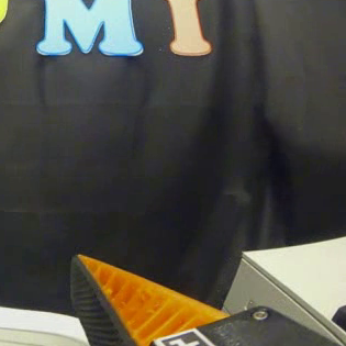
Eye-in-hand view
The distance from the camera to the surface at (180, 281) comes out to 1.4 m.
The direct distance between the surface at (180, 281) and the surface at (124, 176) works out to 0.6 m.
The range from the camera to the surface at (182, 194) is 1.3 m.
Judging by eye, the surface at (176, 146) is 1.3 m from the camera.
